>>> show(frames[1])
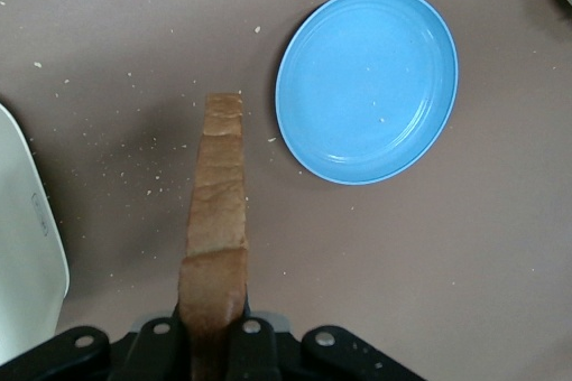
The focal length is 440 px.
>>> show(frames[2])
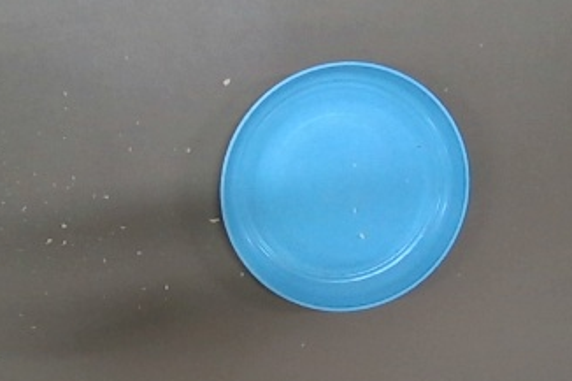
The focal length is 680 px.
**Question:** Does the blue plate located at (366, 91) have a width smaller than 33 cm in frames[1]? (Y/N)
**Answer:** Y.

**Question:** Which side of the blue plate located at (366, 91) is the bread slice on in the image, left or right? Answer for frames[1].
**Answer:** Left.

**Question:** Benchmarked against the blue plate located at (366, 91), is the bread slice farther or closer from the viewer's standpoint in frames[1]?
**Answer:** Closer.

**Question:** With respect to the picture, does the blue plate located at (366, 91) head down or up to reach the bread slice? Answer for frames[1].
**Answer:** Down.

